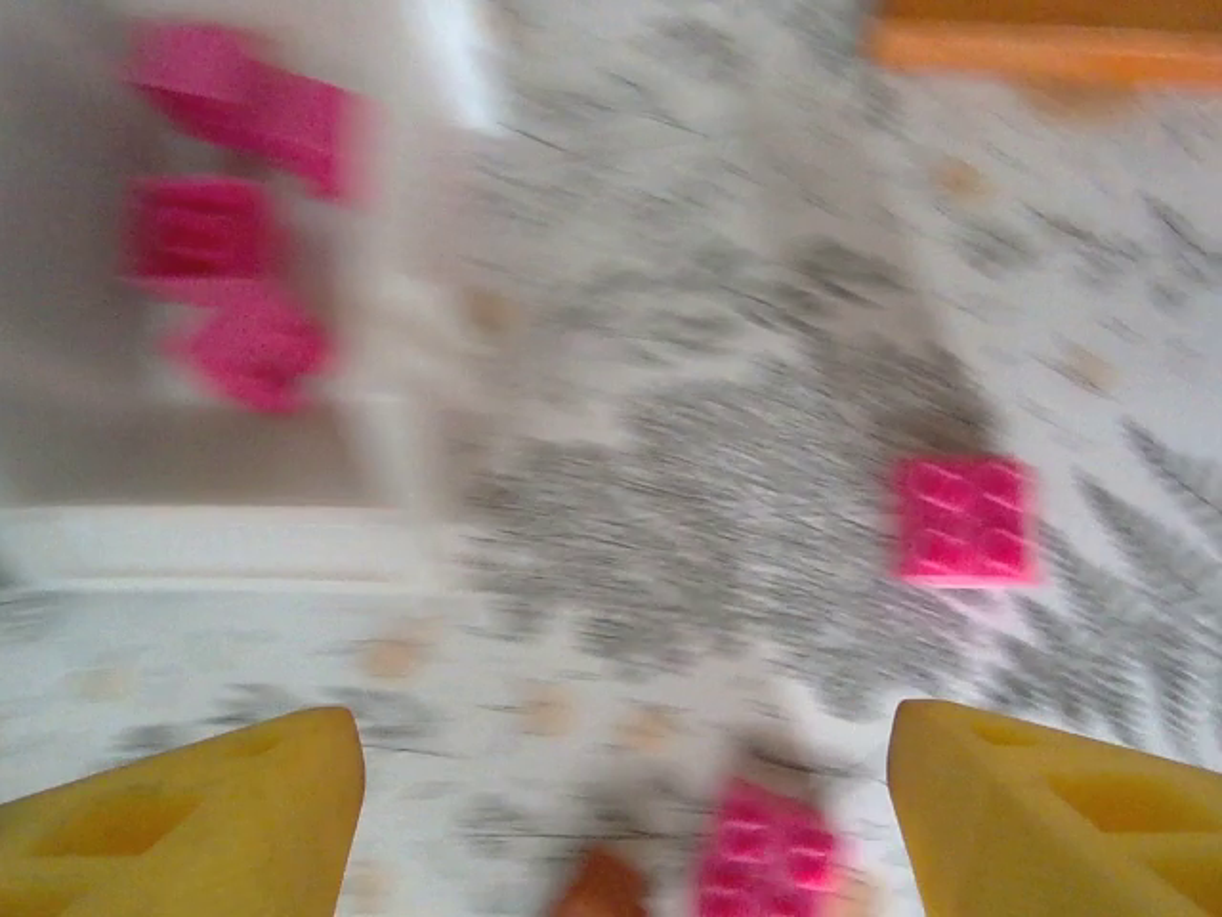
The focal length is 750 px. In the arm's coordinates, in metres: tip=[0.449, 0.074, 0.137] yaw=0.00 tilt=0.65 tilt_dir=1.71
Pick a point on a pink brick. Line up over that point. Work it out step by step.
Pink brick: at (969, 518)
Going straight down, the gripper lands at: (666, 670)
Gap right in the picture ~ 0.077 m
Gap up in the picture ~ 0.037 m
Picture right, in the arm's axes = (cos(yaw), sin(yaw)) = (cos(0.00), sin(0.00)) = (1.000, 0.000)
Picture up, in the arm's axes = (-sin(yaw), cos(yaw)) = (0.000, 1.000)
Move = gap right * picture right + gap up * picture up = 0.077 * (1.000, 0.000) + 0.037 * (0.000, 1.000) = (0.077, 0.037) m
New position = tip + move = (0.449, 0.074) + (0.077, 0.037) = (0.526, 0.111) m
Length of the move = sqrt(0.077**2 + 0.037**2) = 0.085 m
Lined up already (within 0.02 m)? 0.085 >= 0.02, so no
